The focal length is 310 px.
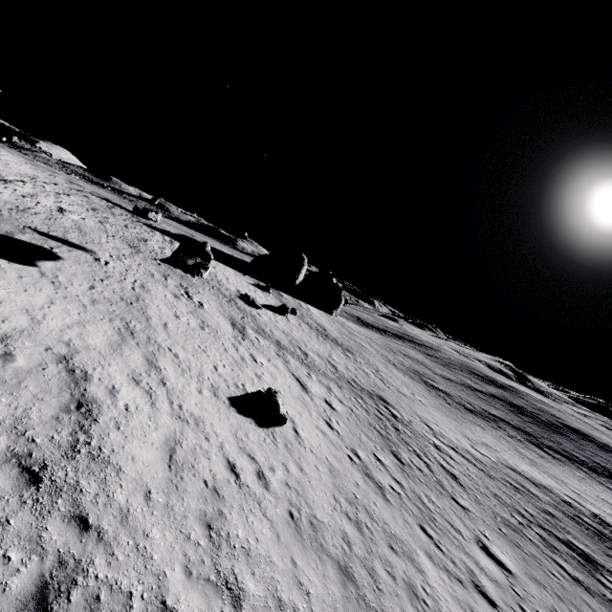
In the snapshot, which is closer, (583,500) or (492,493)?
(492,493)

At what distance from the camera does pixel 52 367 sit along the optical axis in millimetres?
8516

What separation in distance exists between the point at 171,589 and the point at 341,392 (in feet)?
57.4

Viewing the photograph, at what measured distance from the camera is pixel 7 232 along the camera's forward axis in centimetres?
1378

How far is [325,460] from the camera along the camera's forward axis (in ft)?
42.1

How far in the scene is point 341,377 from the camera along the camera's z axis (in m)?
26.3

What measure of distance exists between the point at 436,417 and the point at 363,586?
25.4 meters

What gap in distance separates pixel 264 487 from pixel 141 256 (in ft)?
62.7

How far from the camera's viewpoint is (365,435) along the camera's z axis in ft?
57.7

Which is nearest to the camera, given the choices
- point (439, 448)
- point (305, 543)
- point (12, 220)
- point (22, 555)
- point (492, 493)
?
point (22, 555)

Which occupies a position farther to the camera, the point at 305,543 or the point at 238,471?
the point at 238,471

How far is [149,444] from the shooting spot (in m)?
8.27

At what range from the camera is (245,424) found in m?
11.7

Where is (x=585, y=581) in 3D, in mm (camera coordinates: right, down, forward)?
(13554, 13368, 14828)

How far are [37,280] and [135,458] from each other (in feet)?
28.9

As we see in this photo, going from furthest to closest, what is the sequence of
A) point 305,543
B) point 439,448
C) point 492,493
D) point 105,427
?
point 439,448, point 492,493, point 305,543, point 105,427

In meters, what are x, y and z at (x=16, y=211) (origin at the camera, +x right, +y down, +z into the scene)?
(-15.54, -5.06, 16.44)

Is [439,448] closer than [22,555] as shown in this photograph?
No

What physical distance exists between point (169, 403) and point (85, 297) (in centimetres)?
644

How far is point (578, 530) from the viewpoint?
2019 centimetres

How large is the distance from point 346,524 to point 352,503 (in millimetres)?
1237

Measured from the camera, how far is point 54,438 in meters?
6.83

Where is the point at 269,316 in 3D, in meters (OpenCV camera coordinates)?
(-3.67, 1.00, 30.48)
